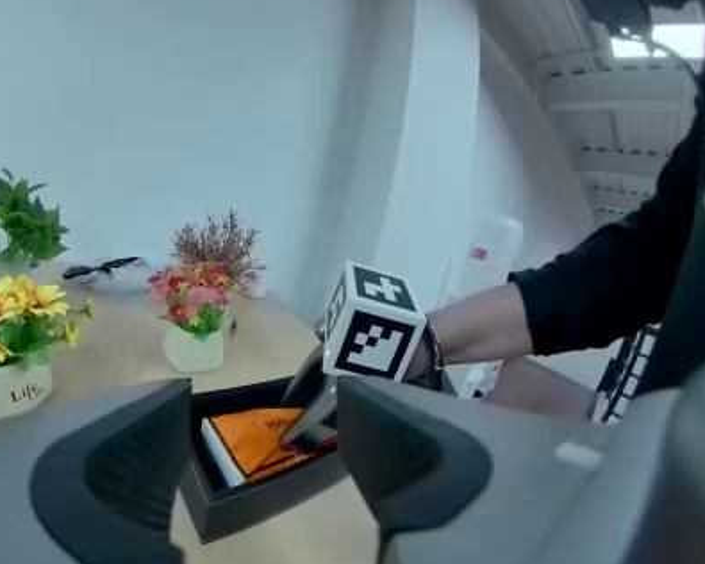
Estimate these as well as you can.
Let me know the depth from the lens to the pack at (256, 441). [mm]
244mm
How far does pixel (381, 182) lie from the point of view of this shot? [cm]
107.4cm
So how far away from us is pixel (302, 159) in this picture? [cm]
102.0cm
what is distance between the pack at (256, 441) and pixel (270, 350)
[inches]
13.8in
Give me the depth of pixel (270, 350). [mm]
583mm
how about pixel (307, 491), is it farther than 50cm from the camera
No
